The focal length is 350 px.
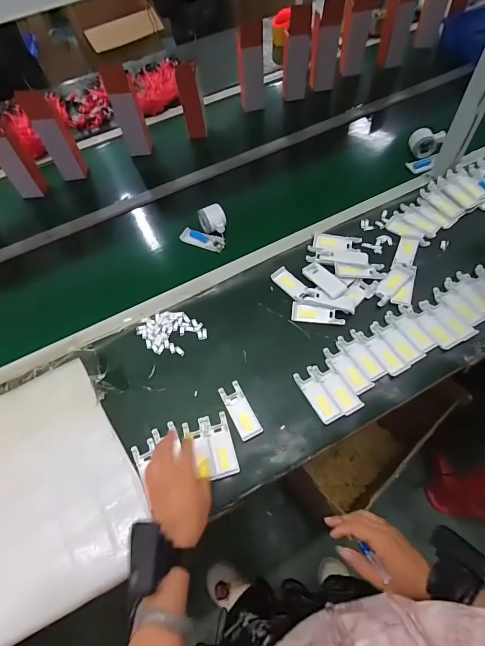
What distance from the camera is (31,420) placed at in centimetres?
63.7

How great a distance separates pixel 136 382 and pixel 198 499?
280mm

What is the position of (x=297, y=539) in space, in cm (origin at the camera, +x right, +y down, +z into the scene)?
(18.0, 71.5, 115.7)

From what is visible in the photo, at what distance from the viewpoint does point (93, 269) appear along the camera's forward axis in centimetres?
127.3

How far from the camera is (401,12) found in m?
1.079

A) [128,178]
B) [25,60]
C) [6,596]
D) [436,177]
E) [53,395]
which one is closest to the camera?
[6,596]

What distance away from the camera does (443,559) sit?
17.42 inches

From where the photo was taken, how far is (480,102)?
73.7 centimetres

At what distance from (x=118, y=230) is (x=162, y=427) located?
35.21 inches

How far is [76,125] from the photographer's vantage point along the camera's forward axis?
113.2 cm

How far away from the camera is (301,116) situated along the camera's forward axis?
3.958 ft

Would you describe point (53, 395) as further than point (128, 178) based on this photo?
No

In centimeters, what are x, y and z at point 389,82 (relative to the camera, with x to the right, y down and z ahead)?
(50.0, -82.2, 119.7)

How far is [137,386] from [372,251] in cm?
57.5

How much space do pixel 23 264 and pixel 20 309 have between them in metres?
0.149

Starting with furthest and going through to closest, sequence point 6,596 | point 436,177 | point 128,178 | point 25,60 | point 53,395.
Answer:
1. point 25,60
2. point 128,178
3. point 436,177
4. point 53,395
5. point 6,596

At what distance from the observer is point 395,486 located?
3.918 ft

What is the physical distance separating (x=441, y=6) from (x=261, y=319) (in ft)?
4.236

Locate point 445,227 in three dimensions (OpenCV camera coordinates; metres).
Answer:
(0.455, -0.215, 0.787)

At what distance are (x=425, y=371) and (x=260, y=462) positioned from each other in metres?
0.339

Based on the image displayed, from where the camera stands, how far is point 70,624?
104.5 centimetres

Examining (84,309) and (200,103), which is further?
(84,309)
